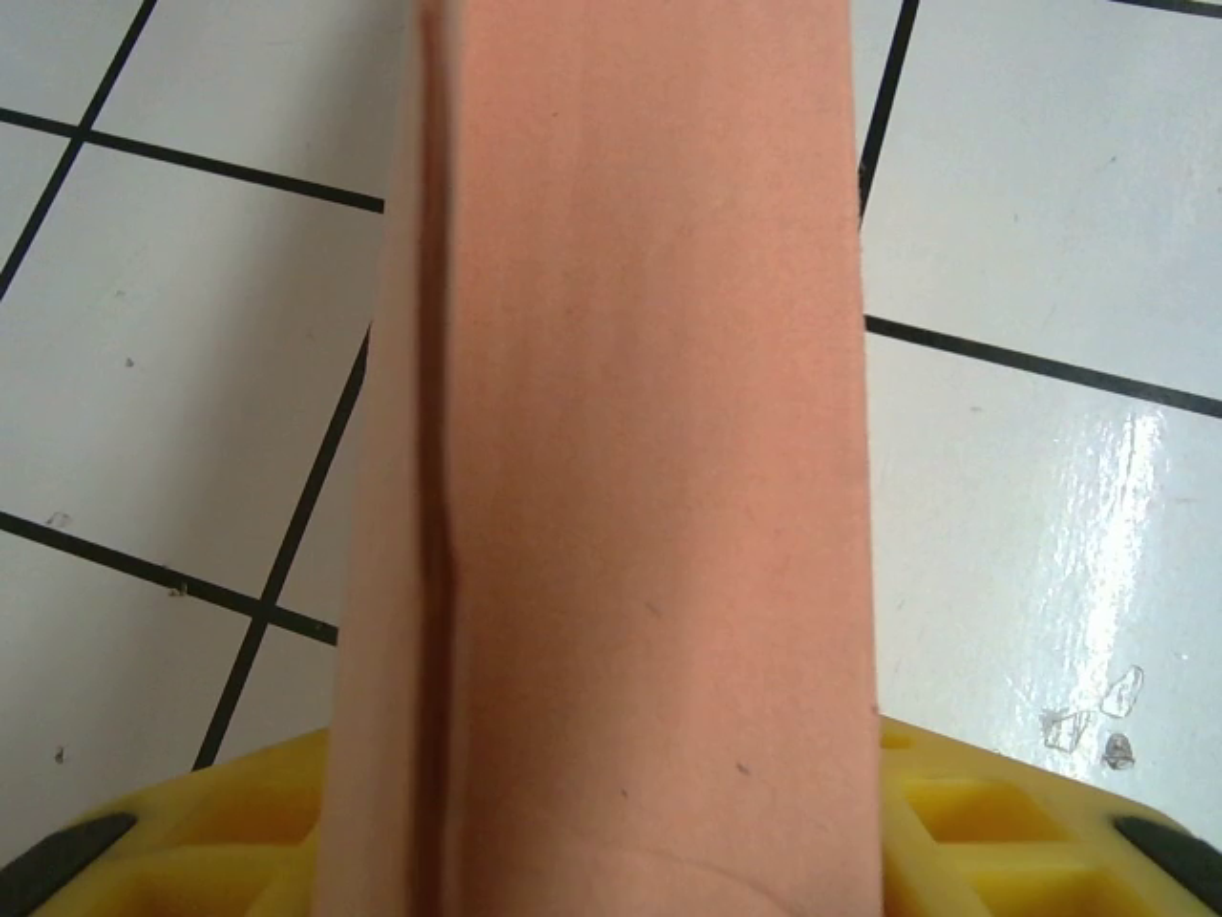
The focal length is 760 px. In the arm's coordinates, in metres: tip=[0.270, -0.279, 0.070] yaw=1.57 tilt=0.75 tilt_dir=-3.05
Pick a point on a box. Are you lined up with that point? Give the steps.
Box: pixel (631, 440)
Where the gripper would land, going straight down: (618, 738)
Offset right in the picture ≈ 0.004 m
Offset up in the picture ≈ 0.025 m
Picture right, in the arm's axes = (cos(yaw), sin(yaw)) = (cos(1.57), sin(1.57)) = (0.001, 1.000)
Picture up, in the arm's axes = (-sin(yaw), cos(yaw)) = (-1.000, 0.001)
Move = offset right * picture right + offset up * picture up = 0.004 * (0.001, 1.000) + 0.025 * (-1.000, 0.001) = (-0.025, 0.004) m
New position = tip + move = (0.270, -0.279) + (-0.025, 0.004) = (0.245, -0.275) m
Length of the move = sqrt((-0.025)^2 + 0.004^2) = 0.025 m
Lined up (within 0.02 m)? 0.025 >= 0.02, so no
